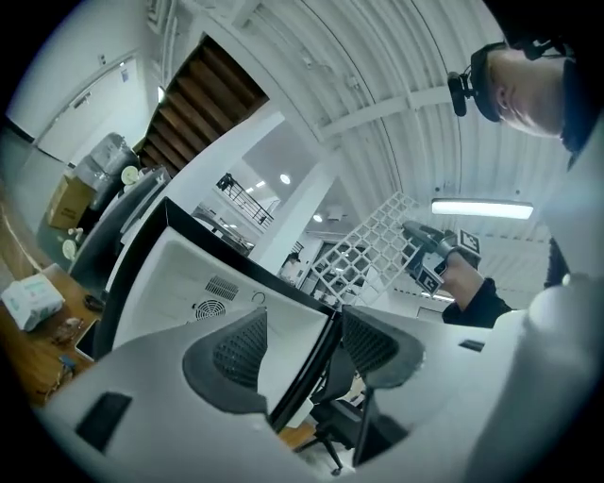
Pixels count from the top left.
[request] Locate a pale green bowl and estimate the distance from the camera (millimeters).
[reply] not in the image
